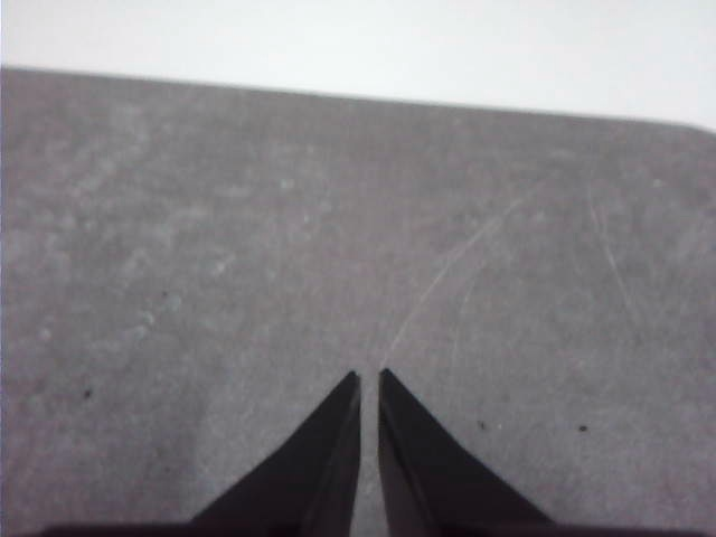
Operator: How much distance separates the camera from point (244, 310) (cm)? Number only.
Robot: 31.3
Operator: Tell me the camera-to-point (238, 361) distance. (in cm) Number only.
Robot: 27.8
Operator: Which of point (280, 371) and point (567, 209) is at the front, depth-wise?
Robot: point (280, 371)
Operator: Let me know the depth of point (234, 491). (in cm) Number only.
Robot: 7.4
